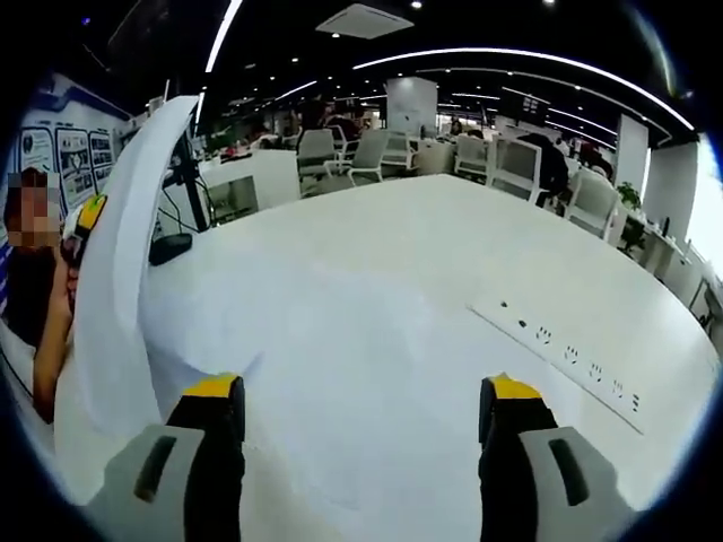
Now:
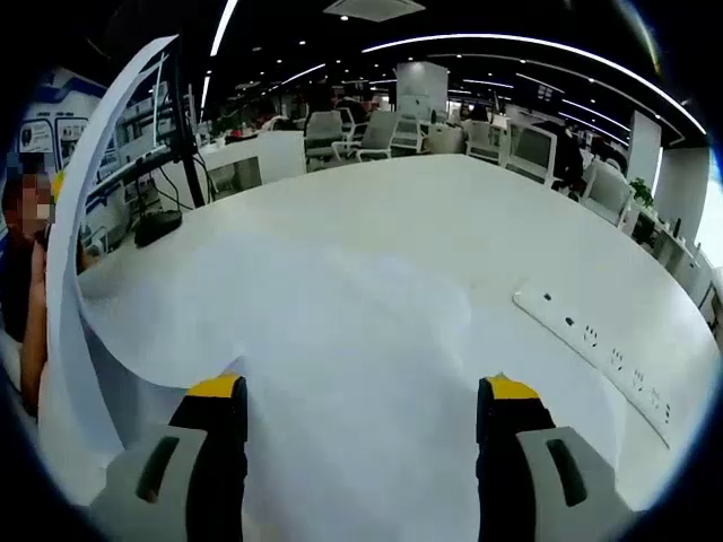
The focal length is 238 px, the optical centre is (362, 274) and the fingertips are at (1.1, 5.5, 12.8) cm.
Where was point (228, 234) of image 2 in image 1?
[234, 255]
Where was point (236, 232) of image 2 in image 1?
[241, 253]
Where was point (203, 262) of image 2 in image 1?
[216, 281]
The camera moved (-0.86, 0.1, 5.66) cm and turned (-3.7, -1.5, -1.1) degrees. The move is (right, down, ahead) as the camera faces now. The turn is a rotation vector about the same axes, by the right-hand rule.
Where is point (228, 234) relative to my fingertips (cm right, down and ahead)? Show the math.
Same point in image 1: (234, 255)
Lens distortion: too large to triangulate
Depth by eye ~ 27.8 cm
Right of the camera ~ -17.7 cm
Down from the camera ~ -5.3 cm
From the fingertips = (right, down, depth) - fingertips = (-17.7, -5.3, 27.8) - (1.1, 5.5, 12.8) = (-18.8, -10.8, 15.0) cm
Is that point where the fingertips would close? no
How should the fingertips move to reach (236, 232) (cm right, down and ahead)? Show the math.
Same point in image 1: (241, 253)
Lens distortion: too large to triangulate
Depth by eye ~ 28.0 cm
Right of the camera ~ -16.6 cm
Down from the camera ~ -5.6 cm
From the fingertips = (right, down, depth) - fingertips = (-16.6, -5.6, 28.0) - (1.1, 5.5, 12.8) = (-17.7, -11.1, 15.2) cm
Is that point where the fingertips would close? no
